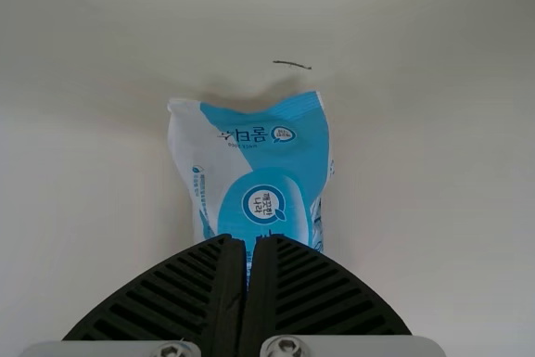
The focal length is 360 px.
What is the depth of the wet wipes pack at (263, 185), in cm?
17.3
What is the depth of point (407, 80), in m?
0.217
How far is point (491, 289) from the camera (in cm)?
24.6
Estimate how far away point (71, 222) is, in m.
0.214
